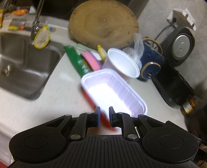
1. Please compute the straight-line distance between the green wrapper at x=77, y=60 and the round wooden board at x=103, y=22.
Straight line: 30.4 cm.
2. Figure out whether the rectangular food tray at x=114, y=93 or point x=91, y=39 is nearer the camera.
Closer: the rectangular food tray at x=114, y=93
3. The green wrapper at x=77, y=60 and the steel sink at x=25, y=67: which one is nearer to the camera?
The green wrapper is the nearer one.
4. How far is the steel sink at x=25, y=67 from the rectangular food tray at x=114, y=93?
The distance is about 55.8 cm.
5. For point x=132, y=109 and point x=167, y=40, whose distance to the camera is larger?
I think point x=167, y=40.
6. Which lies at a shorter distance from the camera: the round wooden board at x=103, y=22 or point x=119, y=86?
Point x=119, y=86 is in front.
7. From the camera's point of view, which is nearer: point x=105, y=123 or the white paper bowl at x=123, y=63?
The closer one is point x=105, y=123.
